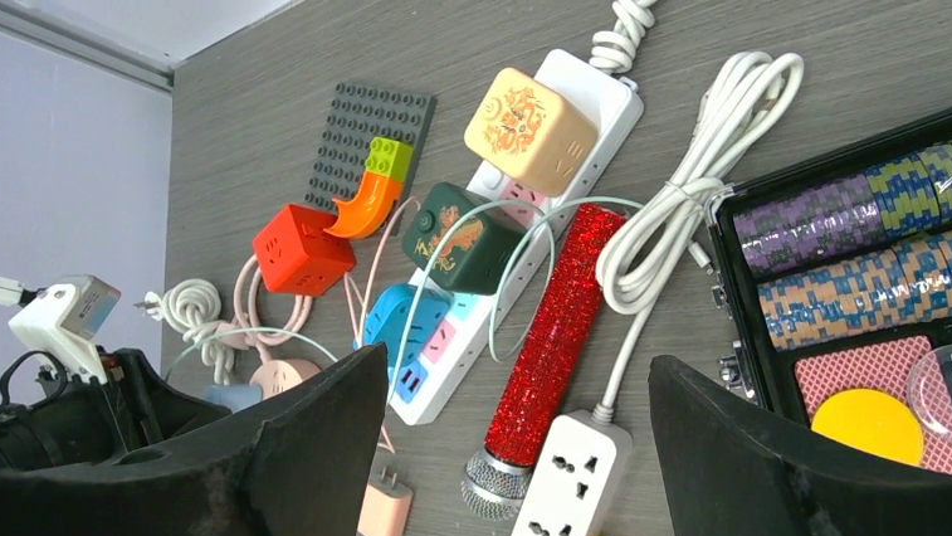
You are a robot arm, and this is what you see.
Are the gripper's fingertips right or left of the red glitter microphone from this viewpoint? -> right
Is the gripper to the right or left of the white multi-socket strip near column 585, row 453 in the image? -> left
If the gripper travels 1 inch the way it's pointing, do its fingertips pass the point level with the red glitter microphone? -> no
